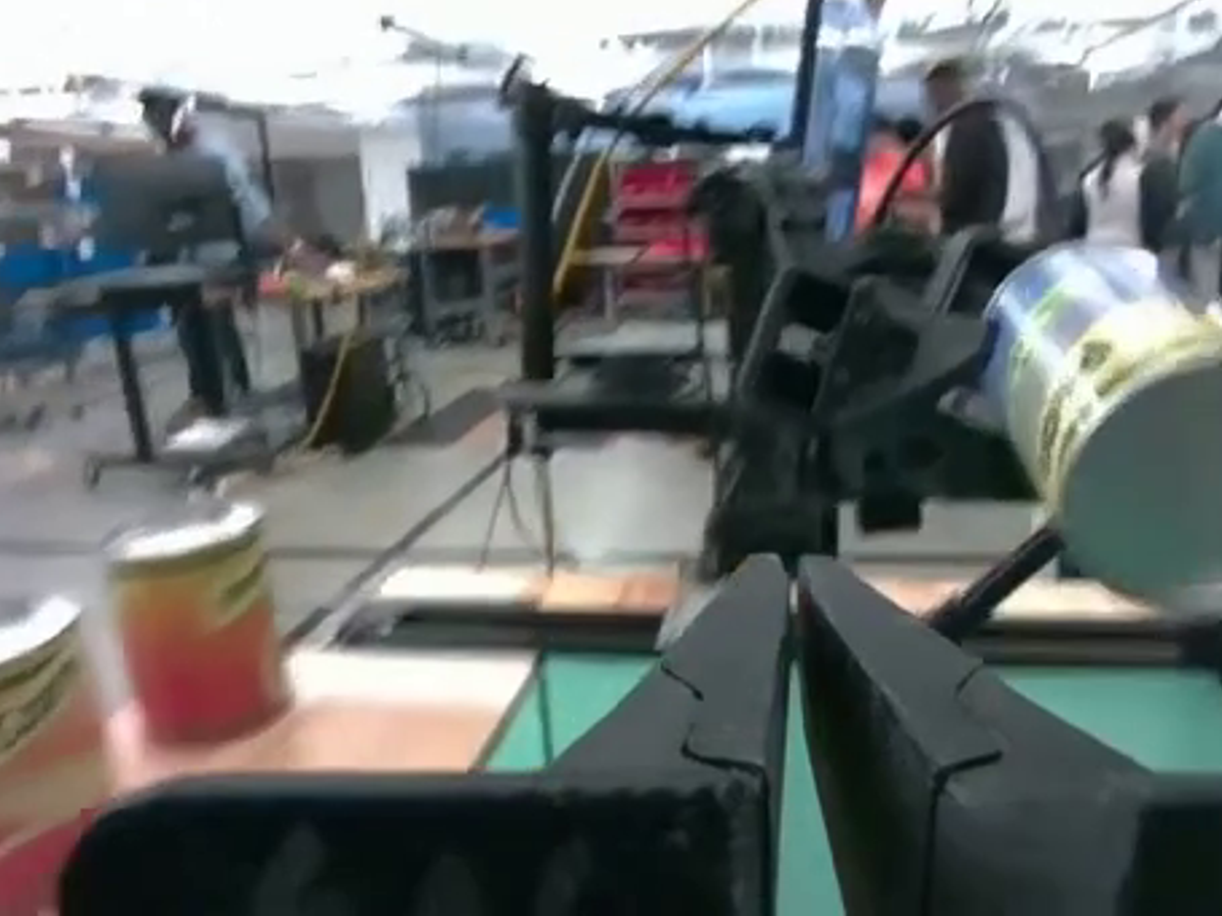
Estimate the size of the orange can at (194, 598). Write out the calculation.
Actual size ≈ 10.4 cm
Endpoints: (181, 513), (217, 739)
Size in pixels = √((217 − 181)² + (739 − 513)²) = 229 px
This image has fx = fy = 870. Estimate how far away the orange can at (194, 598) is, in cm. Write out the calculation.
Depth = focal length × actual size / size in pixels = 870 × 10.4 / 229 = 39.5 cm
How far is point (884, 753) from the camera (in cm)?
6.8
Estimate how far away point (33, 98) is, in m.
4.713
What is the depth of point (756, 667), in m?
0.074
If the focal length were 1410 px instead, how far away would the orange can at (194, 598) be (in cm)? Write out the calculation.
Depth = focal length × actual size / size in pixels = 1410 × 10.4 / 229 = 64.0 cm
